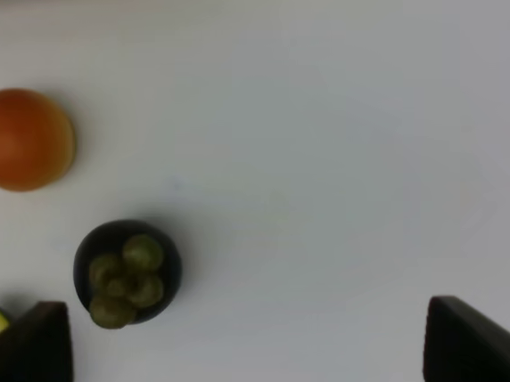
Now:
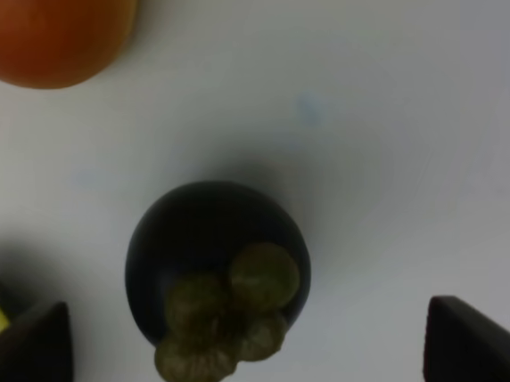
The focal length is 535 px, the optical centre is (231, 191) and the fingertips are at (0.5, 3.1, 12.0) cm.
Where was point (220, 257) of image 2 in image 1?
[118, 246]
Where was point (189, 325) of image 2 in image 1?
[103, 280]
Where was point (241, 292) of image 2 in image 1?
[128, 260]
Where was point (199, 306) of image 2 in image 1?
[107, 267]
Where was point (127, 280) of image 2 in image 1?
[74, 278]
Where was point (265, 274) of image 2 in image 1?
[140, 248]
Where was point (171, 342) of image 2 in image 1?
[96, 297]
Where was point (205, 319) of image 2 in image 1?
[112, 277]
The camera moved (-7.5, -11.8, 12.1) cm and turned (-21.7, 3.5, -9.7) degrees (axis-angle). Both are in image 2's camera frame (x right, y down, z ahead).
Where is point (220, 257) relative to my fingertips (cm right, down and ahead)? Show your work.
Match in image 1: (118, 246)
Lens distortion: small
With the camera's turn undone = (118, 246) rotated by (21.7, -3.5, 9.7) degrees = (87, 15)
Disparity in y = 15 − 257 = -242 px
Pixels from centre = 15 − 191 = -176 px
Depth = (focal length × move down − pixels from centre × move ahead) / disparity = (535 × (-11.8) − (-176) × 12.1) / (-242) = (-6313 − (-2129.6)) / (-242) = -4183.4 / (-242) = 17.3 cm
Right of the camera = (x − centre x) × depth / focal length = (220 − 231) × 17.3 / 535 = -0.4 cm
Down from the camera = (y − centre y) × depth / focal length = (257 − 191) × 17.3 / 535 = 2.1 cm
Offset = (right, down, depth) − fingertips = (-0.4, 2.1, 17.3) − (0.5, 3.1, 12.0) = (-0.9, -1.0, 5.3) cm
Between the fingers? no
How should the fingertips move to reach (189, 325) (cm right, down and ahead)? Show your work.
Match in image 1: (103, 280)
Lens distortion: small
With the camera's turn undone = (103, 280) rotated by (21.7, -3.5, 9.7) degrees = (69, 49)
Disparity in y = 49 − 325 = -276 px
Pixels from centre = 49 − 191 = -142 px
Depth = (focal length × move down − pixels from centre × move ahead) / disparity = (535 × (-11.8) − (-142) × 12.1) / (-276) = (-6313 − (-1718.2)) / (-276) = -4594.8 / (-276) = 16.6 cm
Right of the camera = (x − centre x) × depth / focal length = (189 − 231) × 16.6 / 535 = -1.3 cm
Down from the camera = (y − centre y) × depth / focal length = (325 − 191) × 16.6 / 535 = 4.2 cm
Offset = (right, down, depth) − fingertips = (-1.3, 4.2, 16.6) − (0.5, 3.1, 12.0) = (-1.8, 1.1, 4.6) cm
Between the fingers? no
